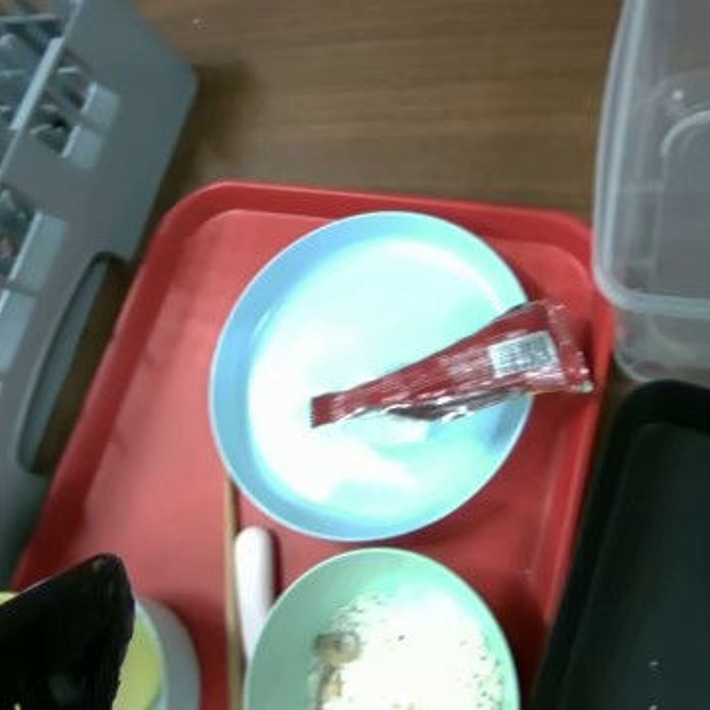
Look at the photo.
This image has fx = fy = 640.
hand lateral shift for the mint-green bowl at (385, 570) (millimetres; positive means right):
-25
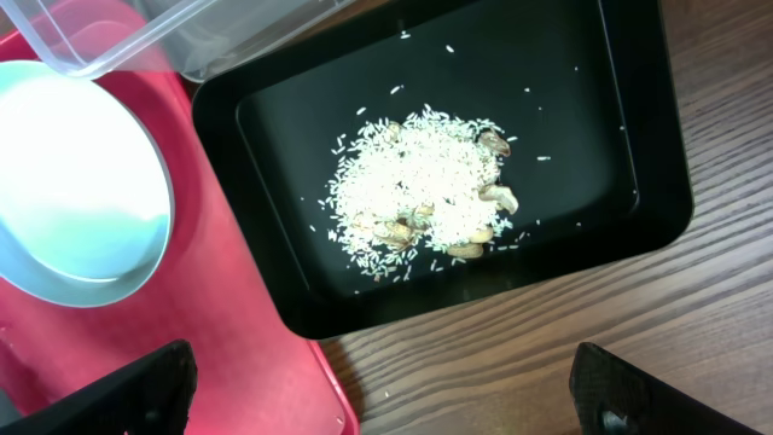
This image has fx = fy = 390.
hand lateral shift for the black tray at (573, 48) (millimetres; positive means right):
118
